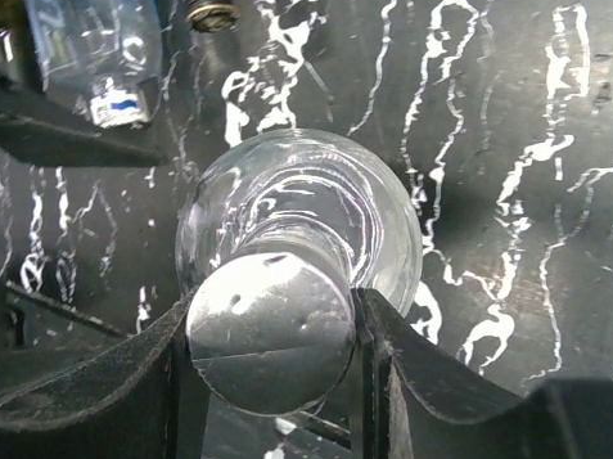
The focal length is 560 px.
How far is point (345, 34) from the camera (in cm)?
33.0
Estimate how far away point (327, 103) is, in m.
0.341
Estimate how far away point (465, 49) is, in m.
0.300
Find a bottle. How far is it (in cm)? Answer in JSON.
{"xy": [90, 5], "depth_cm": 34.1}
